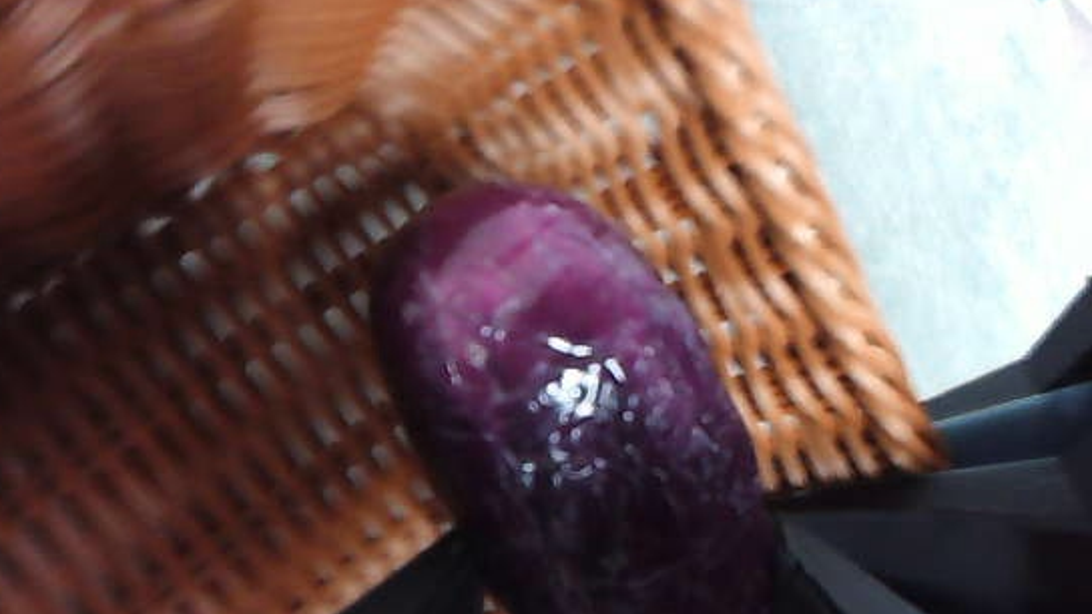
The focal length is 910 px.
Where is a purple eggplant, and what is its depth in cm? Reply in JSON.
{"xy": [573, 480], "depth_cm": 10.4}
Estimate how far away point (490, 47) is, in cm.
18.6
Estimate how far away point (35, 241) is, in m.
0.168
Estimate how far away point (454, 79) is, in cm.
19.6
